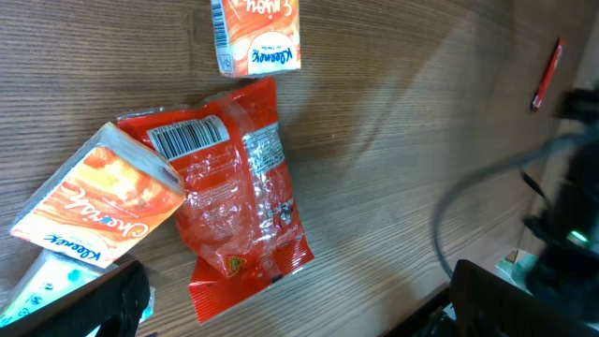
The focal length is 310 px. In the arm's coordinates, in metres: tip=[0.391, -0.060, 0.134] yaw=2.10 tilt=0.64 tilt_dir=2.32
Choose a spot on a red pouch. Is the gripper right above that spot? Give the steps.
Red pouch: at (217, 139)
Spot straight below the gripper: (187, 175)
Error right in the picture ≈ 0.021 m
Error up in the picture ≈ 0.019 m
Picture right, in the arm's axes = (cos(yaw), sin(yaw)) = (cos(2.10), sin(2.10)) = (-0.505, 0.863)
Picture up, in the arm's axes = (-sin(yaw), cos(yaw)) = (-0.863, -0.505)
Move = error right × picture right + error up × picture up = 0.021 × (-0.505, 0.863) + 0.019 × (-0.863, -0.505) = (-0.027, 0.009) m
Goal = tip + move = (0.391, -0.060) + (-0.027, 0.009) = (0.364, -0.051) m
Distance to move = √((-0.027)² + 0.009²) = 0.028 m
Lined up (within 0.02 m)? 0.028 ≥ 0.02, so no
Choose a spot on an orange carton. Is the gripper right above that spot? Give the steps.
Orange carton: at (110, 195)
Spot straight below the gripper: (187, 175)
Error right in the picture ≈ -0.041 m
Error up in the picture ≈ 0.001 m
Picture right, in the arm's axes = (cos(yaw), sin(yaw)) = (cos(2.10), sin(2.10)) = (-0.505, 0.863)
Picture up, in the arm's axes = (-sin(yaw), cos(yaw)) = (-0.863, -0.505)
Move = error right × picture right + error up × picture up = -0.041 × (-0.505, 0.863) + 0.001 × (-0.863, -0.505) = (0.020, -0.036) m
Goal = tip + move = (0.391, -0.060) + (0.020, -0.036) = (0.411, -0.096) m
Distance to move = √(0.020² + (-0.036)²) = 0.041 m
Lined up (within 0.02 m)? 0.041 ≥ 0.02, so no
